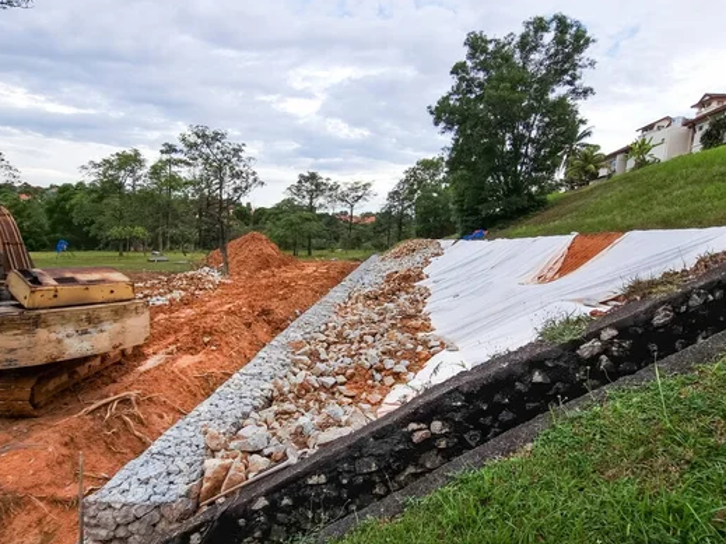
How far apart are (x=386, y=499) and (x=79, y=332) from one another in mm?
4582

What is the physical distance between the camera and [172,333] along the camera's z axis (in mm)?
8113

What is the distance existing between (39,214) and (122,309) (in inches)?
1609

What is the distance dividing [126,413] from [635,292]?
5.69m

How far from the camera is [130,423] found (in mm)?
4763

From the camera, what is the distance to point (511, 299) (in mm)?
5643

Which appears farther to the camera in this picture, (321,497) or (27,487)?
(27,487)

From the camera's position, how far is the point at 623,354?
98.2 inches

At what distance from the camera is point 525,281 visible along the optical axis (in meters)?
6.81

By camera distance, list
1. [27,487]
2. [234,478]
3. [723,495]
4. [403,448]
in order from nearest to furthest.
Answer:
[723,495] < [403,448] < [234,478] < [27,487]

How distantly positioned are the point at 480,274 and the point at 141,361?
21.5ft

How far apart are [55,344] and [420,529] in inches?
193

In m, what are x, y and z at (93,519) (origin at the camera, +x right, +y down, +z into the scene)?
(-2.09, 1.93, 3.22)

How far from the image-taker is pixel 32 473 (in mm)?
3984

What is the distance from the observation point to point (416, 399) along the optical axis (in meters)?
2.91

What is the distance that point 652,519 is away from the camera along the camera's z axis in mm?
1296

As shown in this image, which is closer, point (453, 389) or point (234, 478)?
point (453, 389)

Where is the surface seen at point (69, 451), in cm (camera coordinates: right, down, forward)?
(-306, 187, 433)

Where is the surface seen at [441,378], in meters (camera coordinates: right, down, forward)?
(0.81, 1.08, 4.04)

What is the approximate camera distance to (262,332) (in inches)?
328

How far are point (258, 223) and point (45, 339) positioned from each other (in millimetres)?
38986

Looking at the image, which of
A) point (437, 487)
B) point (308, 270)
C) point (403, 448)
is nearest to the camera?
point (437, 487)

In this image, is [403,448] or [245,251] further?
[245,251]
